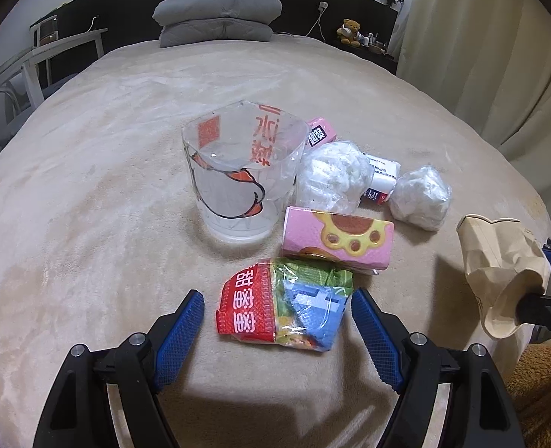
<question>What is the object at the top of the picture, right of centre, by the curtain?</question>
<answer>It is a brown teddy bear.</answer>
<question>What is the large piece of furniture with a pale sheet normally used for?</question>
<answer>sleeping or resting</answer>
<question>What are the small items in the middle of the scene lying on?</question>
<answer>a bed with a pale sheet</answer>
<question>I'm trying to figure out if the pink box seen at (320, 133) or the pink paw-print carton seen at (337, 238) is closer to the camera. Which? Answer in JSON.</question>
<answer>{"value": "pink paw-print carton"}</answer>
